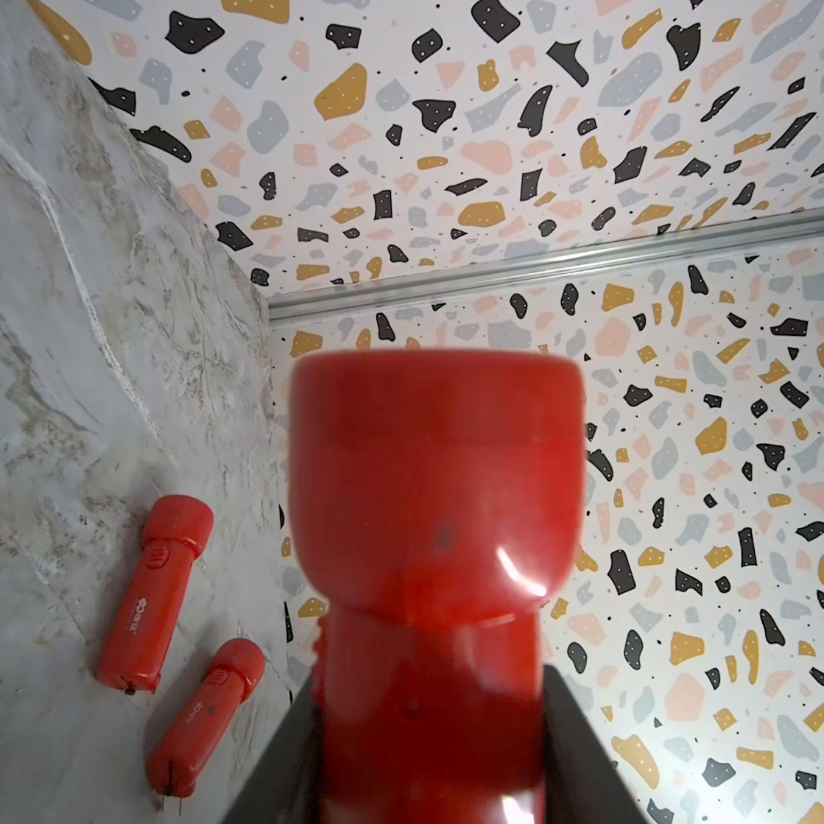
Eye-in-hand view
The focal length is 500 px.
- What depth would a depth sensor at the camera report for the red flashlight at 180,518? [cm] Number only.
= 36.4
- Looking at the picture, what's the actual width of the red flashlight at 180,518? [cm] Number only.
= 3.5
